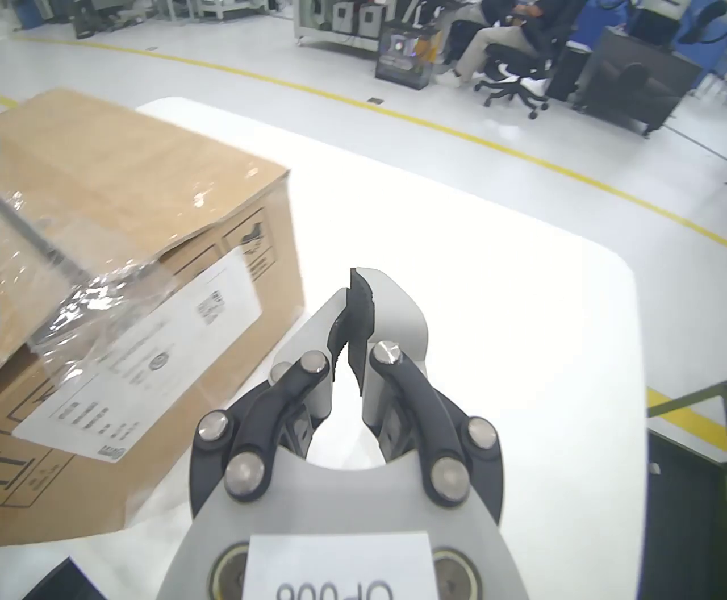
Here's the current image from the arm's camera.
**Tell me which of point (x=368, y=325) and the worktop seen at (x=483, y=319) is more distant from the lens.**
The worktop seen at (x=483, y=319)

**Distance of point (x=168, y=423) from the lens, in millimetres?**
Roughly 184 mm

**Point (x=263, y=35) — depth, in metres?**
Roughly 3.209 m

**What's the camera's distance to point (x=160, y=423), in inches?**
Roughly 6.9 in

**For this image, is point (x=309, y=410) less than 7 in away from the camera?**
Yes

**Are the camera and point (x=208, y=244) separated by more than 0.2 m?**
No

